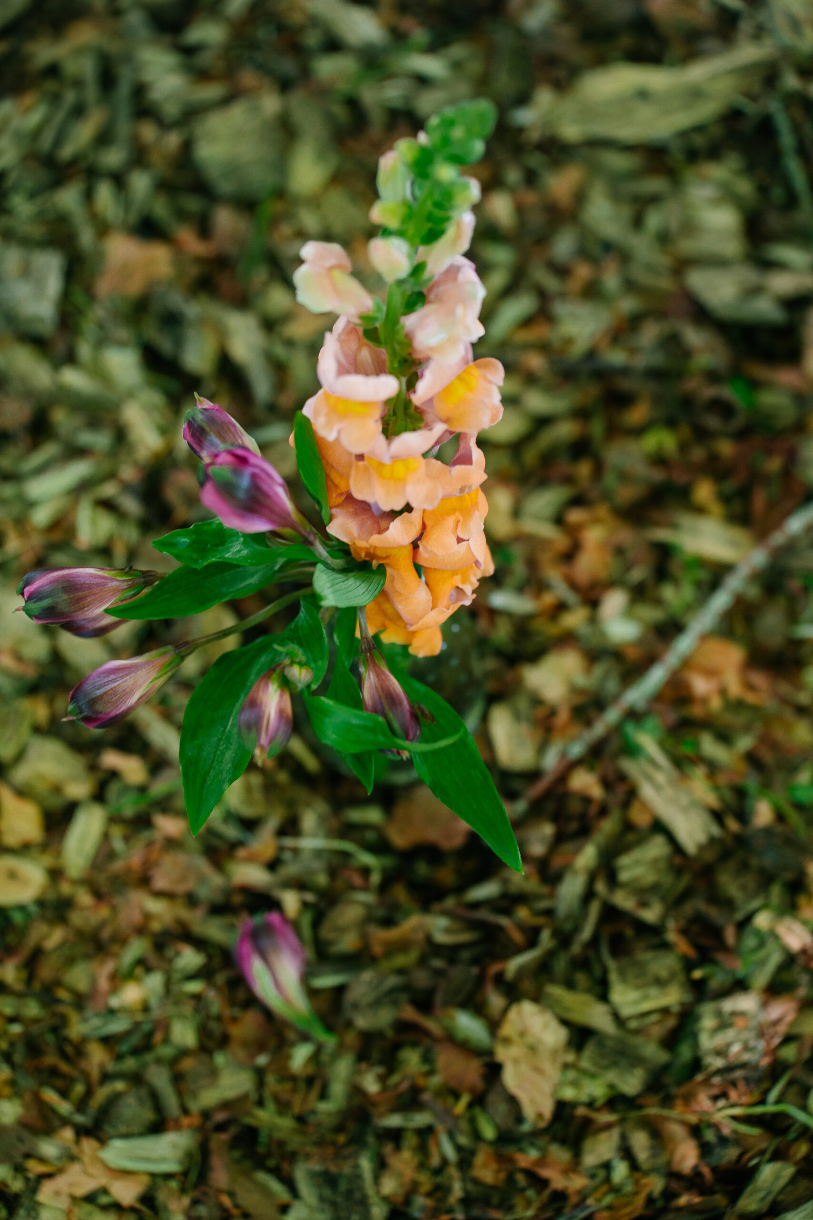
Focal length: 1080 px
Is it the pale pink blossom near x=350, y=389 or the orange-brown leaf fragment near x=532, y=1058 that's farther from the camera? orange-brown leaf fragment
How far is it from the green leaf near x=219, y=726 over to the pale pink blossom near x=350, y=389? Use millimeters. 110
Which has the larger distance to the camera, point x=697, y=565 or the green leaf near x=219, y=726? point x=697, y=565
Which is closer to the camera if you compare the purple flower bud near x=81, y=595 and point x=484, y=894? purple flower bud near x=81, y=595
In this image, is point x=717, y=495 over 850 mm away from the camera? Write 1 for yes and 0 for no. 0
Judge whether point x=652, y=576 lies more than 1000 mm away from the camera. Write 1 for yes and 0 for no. 0
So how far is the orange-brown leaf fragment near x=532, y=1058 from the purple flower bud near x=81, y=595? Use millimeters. 227
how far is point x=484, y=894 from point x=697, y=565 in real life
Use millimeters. 186
